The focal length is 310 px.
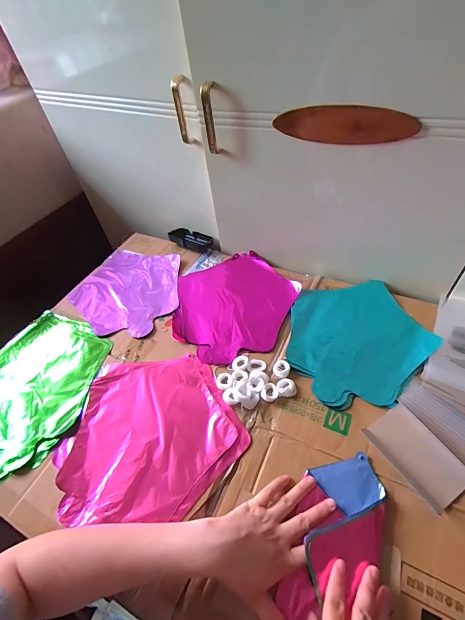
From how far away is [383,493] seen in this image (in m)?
0.378

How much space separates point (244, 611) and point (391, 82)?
857 millimetres

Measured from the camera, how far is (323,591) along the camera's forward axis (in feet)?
1.048

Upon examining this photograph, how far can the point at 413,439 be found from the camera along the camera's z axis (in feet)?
1.367

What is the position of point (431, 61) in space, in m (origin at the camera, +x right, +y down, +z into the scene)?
(0.366, -0.457, 0.577)

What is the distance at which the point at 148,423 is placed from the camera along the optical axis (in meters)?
0.464

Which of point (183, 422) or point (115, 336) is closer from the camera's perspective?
point (183, 422)

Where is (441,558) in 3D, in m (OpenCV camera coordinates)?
(0.226, 0.268, 0.339)

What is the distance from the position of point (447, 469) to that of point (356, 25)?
726mm

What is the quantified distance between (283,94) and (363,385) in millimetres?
515

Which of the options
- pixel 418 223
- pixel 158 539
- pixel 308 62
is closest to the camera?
pixel 158 539

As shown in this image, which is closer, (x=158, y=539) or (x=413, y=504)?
(x=158, y=539)

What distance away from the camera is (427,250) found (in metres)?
0.618

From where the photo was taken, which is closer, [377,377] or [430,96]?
[377,377]

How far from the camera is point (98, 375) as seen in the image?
1.726 feet

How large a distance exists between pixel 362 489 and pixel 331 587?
0.359 ft

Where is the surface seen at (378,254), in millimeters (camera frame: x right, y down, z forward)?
(300, -115, 648)

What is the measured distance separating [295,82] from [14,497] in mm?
786

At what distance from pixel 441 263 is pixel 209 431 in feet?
1.761

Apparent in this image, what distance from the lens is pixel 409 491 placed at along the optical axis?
380 millimetres

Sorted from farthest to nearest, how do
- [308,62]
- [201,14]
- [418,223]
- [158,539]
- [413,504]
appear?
[418,223] > [308,62] > [201,14] > [413,504] > [158,539]

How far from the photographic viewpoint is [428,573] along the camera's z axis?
0.335 meters

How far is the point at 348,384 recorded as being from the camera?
1.554 feet
